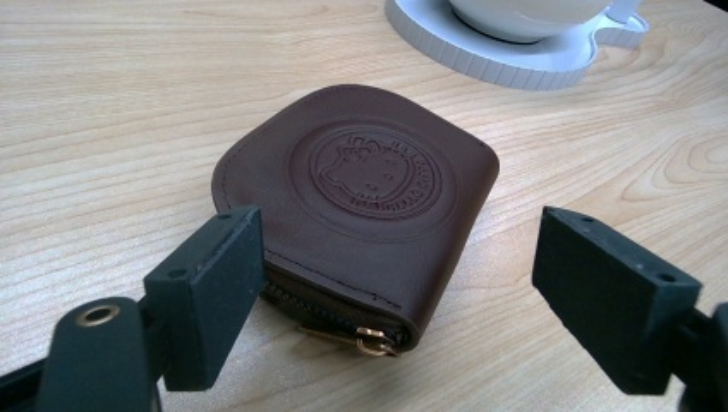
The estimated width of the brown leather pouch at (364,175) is 8.6 centimetres.
